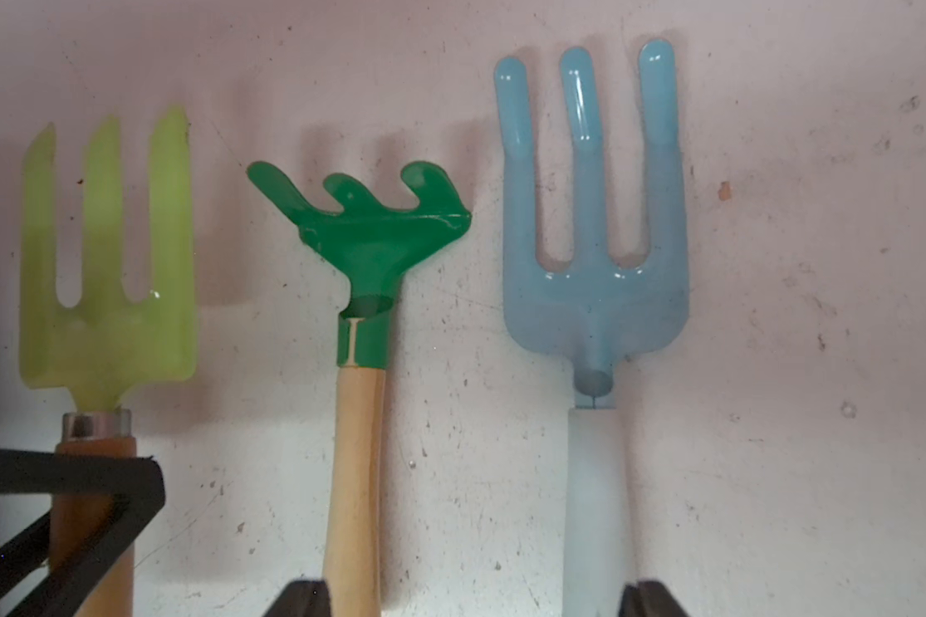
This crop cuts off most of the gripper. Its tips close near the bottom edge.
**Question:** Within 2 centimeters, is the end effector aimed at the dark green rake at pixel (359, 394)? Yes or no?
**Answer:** no

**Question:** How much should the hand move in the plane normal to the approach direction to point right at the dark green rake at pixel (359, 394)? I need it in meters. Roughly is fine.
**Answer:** It's 0.05 meters left and 0.03 meters down in the gripper's frame.

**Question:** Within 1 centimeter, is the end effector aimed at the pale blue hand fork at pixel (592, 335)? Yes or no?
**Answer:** no

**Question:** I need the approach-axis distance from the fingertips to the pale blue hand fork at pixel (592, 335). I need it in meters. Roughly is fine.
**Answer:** Around 0.10 meters forward.

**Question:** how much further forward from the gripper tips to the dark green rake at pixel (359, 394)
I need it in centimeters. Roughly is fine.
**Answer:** Approximately 10 centimeters.

